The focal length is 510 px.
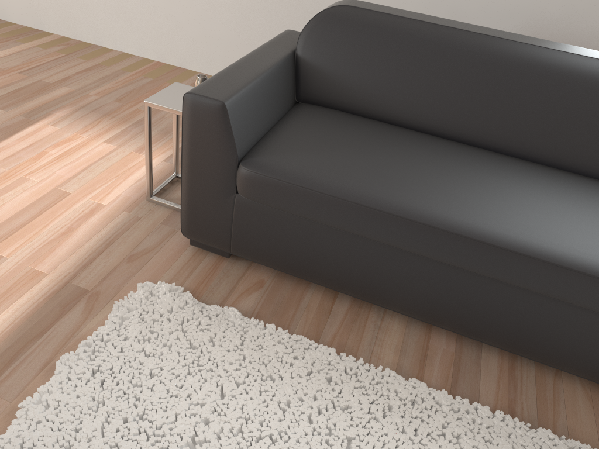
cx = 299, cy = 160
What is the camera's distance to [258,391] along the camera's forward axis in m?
1.45

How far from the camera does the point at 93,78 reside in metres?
3.20

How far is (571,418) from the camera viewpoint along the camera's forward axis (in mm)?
1545

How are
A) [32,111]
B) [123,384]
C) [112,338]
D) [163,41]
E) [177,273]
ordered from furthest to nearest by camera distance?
[163,41], [32,111], [177,273], [112,338], [123,384]

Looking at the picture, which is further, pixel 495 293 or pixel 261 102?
pixel 261 102

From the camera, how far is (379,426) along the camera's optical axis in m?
1.40

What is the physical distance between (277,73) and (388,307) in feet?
3.11

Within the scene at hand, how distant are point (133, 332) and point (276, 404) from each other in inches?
19.4

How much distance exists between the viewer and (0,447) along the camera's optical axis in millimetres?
1250

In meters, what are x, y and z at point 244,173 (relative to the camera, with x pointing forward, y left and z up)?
(1.67, 0.18, -0.04)

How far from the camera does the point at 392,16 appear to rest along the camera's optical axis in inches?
81.6

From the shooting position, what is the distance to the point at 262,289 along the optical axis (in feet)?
6.04

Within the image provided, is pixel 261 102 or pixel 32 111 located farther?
pixel 32 111

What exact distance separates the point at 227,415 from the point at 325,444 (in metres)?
0.27

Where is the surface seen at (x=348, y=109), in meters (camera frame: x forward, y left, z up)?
(2.07, -0.20, 0.21)

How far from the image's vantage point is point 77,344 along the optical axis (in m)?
1.55

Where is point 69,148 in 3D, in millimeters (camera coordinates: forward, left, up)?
(2474, 1103, 58)

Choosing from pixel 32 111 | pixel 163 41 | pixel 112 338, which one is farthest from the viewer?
pixel 163 41

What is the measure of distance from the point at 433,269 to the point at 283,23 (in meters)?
2.00

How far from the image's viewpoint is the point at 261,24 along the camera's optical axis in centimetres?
320

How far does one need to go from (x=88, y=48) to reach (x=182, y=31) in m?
0.74

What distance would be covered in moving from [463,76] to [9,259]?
1778 mm

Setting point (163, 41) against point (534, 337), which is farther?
point (163, 41)
